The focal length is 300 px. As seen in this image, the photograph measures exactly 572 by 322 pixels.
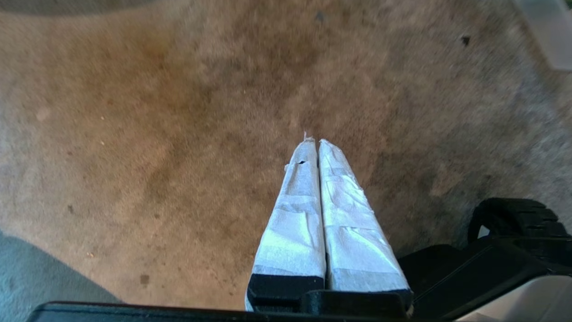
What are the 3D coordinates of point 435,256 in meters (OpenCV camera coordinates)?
(0.243, 0.156, 0.477)

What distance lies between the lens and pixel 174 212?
0.529 m

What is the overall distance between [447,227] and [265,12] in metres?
0.475

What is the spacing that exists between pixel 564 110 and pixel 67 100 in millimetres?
814

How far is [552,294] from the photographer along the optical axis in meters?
0.269

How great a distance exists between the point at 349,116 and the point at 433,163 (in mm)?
166

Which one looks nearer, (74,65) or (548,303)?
(548,303)

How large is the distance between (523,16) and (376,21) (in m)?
0.220

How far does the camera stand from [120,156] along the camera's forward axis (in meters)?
0.511

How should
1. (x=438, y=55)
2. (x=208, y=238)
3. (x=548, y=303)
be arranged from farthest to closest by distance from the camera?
(x=208, y=238) → (x=438, y=55) → (x=548, y=303)

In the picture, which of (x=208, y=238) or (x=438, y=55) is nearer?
(x=438, y=55)

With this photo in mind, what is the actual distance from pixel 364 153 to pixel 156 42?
38.1cm

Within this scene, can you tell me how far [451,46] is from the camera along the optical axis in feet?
1.507

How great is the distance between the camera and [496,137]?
486mm

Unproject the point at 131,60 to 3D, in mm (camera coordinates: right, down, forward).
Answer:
(-250, -162, 479)

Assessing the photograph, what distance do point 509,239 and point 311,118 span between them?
308mm

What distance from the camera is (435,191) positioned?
509 mm

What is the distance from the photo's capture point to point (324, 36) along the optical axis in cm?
46.3

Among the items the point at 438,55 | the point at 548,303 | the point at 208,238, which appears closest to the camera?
the point at 548,303

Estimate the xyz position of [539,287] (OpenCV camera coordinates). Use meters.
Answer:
(0.233, 0.116, 0.268)

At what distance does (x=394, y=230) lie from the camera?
52.7cm

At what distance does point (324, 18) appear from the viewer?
458 mm

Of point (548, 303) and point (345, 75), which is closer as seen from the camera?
point (548, 303)
